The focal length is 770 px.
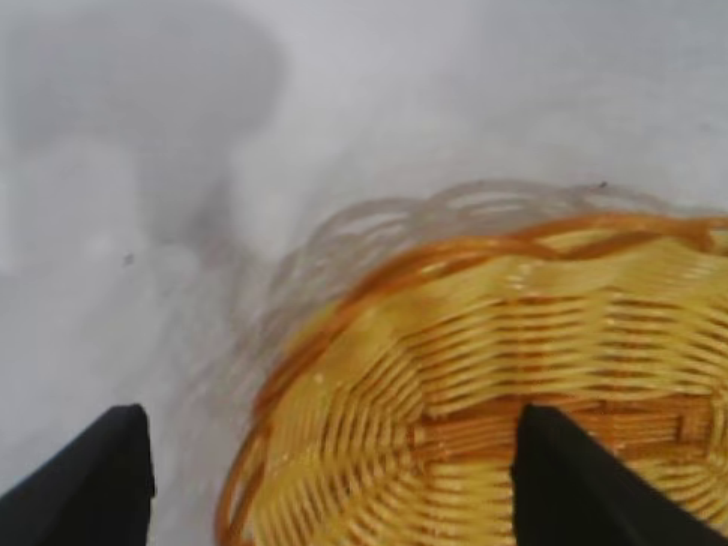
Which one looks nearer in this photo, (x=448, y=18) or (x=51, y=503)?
(x=51, y=503)

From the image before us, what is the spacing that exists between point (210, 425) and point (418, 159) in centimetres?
8.3

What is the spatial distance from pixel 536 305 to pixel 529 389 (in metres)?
0.021

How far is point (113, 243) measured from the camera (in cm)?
18.1

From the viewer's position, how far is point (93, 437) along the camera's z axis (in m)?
0.105

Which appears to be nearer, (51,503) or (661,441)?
(51,503)

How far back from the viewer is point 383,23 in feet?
0.583

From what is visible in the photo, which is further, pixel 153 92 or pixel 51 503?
pixel 153 92

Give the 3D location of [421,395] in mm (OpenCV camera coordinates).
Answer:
(13, 27, 174)

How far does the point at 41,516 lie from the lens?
0.281 ft

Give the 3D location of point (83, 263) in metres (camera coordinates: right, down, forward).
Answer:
(-0.066, -0.002, 0.181)

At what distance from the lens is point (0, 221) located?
0.584 ft

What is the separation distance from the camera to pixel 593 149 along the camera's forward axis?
0.616ft

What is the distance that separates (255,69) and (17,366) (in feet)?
0.299

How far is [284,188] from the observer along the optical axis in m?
0.183

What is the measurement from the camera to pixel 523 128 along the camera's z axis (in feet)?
0.612

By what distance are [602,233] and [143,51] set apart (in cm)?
10.8

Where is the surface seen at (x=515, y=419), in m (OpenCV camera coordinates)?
(0.035, 0.034, 0.180)

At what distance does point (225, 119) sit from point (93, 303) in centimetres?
5.4

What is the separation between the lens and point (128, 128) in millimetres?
176

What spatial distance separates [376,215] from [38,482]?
4.37 inches
